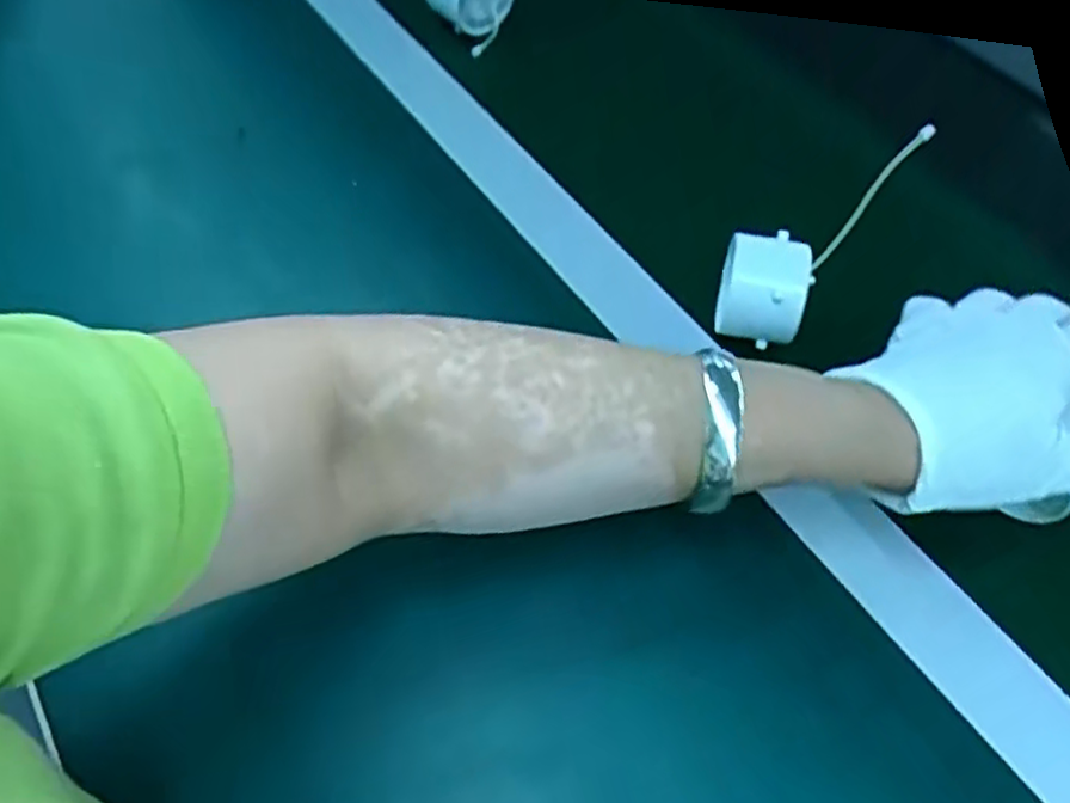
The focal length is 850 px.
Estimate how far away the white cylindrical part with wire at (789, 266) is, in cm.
41.0
